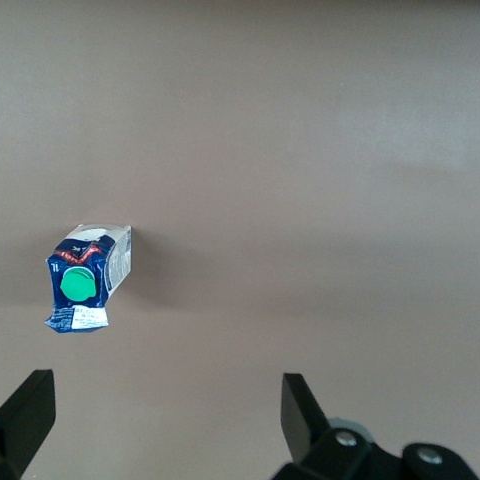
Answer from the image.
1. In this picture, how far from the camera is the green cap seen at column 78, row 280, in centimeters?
37.5 cm
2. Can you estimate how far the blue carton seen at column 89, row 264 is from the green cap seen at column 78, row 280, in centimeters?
2.2 cm
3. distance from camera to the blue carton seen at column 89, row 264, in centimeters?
38.9 cm
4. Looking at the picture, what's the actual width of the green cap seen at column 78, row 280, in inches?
1.3 in
